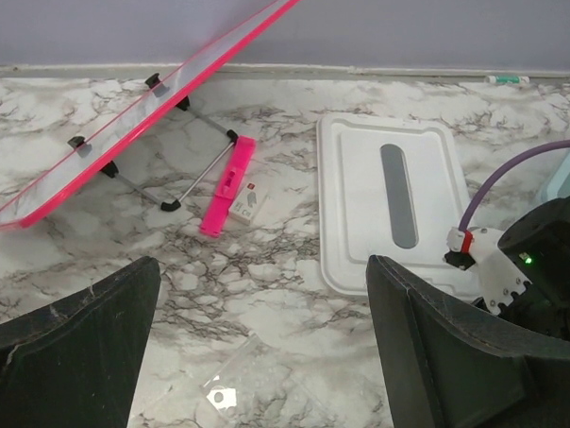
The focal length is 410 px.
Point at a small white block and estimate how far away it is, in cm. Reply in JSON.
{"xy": [252, 196], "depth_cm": 53.0}
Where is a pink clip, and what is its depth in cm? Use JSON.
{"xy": [215, 217], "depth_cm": 51.8}
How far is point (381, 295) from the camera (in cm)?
12.9
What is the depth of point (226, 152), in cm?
58.2
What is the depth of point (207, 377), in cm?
42.9
